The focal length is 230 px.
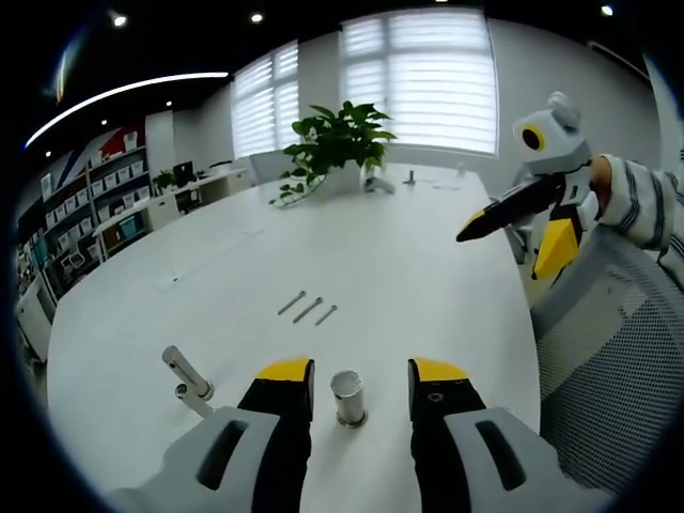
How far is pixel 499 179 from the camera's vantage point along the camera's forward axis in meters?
1.834

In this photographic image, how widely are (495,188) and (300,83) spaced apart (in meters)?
2.708

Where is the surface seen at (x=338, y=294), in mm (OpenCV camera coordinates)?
(-26, 44, 306)

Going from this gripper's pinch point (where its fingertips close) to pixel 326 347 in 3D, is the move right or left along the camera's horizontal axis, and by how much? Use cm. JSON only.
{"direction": "left", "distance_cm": 3.6}

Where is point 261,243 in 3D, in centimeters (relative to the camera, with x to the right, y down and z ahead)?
(-20.9, -4.1, 46.3)

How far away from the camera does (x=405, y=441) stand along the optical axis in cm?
13.5

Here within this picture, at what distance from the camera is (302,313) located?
27.2 cm

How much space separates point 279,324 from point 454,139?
7.724 feet

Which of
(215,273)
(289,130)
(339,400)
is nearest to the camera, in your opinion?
(339,400)

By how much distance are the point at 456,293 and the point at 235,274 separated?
359mm

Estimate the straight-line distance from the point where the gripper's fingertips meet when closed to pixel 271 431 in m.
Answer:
0.072

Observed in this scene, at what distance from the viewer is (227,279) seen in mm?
343

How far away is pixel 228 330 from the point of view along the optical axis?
9.52 inches

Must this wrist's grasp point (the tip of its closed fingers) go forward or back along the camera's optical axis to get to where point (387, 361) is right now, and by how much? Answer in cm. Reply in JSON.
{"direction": "forward", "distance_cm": 9.4}

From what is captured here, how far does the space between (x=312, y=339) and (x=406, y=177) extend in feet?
3.479

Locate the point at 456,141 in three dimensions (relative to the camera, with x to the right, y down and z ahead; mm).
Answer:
(1000, -1208, 1890)

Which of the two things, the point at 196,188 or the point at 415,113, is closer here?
the point at 415,113

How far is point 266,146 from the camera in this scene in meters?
3.004

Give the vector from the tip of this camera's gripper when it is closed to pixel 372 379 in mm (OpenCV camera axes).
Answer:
(11, 52, 76)

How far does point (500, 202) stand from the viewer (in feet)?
0.684

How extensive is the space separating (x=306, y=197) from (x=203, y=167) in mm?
4915

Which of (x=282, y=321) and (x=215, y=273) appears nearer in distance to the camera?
(x=282, y=321)

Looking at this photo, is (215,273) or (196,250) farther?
(196,250)

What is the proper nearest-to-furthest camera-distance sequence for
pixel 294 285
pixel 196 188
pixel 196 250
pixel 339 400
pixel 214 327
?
1. pixel 339 400
2. pixel 214 327
3. pixel 294 285
4. pixel 196 250
5. pixel 196 188

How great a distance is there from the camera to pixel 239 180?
2.694 meters

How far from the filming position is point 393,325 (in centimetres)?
25.3

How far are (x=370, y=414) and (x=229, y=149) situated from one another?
460.4cm
